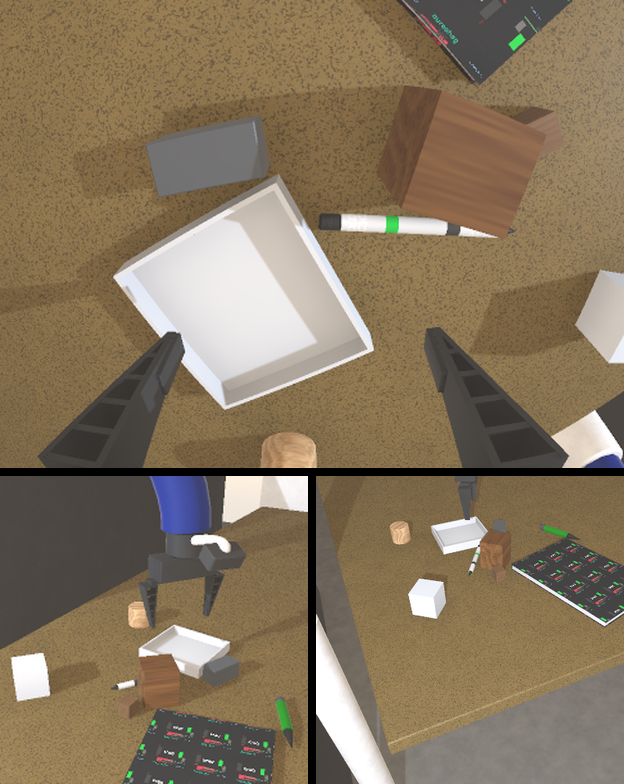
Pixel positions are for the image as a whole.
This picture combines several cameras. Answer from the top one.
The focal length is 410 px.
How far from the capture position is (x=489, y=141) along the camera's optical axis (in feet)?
0.502

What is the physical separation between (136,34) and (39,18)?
0.070 m

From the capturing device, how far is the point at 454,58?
7.76 inches

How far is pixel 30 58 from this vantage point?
19.0 centimetres

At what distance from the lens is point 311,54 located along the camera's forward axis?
198mm

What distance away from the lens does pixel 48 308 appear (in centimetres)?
25.5

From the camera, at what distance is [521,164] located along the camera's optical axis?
6.16 inches

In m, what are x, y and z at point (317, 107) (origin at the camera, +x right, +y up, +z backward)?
(0.003, 0.067, -0.209)

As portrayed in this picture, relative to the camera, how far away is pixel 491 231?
16.8cm

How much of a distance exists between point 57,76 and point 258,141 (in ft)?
0.445

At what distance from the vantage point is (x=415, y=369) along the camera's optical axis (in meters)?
0.278

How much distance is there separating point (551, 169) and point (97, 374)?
1.178 ft

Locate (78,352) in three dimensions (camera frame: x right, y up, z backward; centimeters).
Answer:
(-18.2, -8.9, -27.0)
